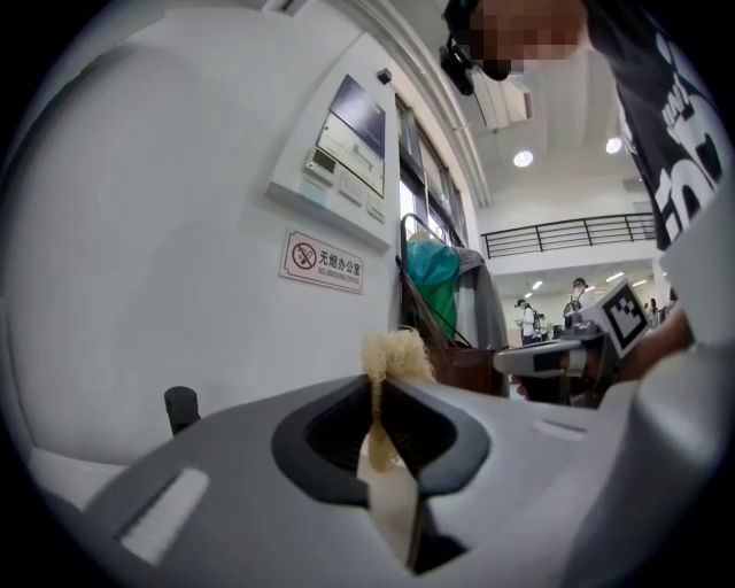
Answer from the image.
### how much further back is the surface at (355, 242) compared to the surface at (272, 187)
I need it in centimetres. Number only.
22

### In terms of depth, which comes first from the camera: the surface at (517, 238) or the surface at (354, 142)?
surface at (354, 142)

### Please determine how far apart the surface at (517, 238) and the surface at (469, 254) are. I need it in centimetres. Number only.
466

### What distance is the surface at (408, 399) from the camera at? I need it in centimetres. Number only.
8

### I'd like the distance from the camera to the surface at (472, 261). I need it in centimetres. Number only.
62

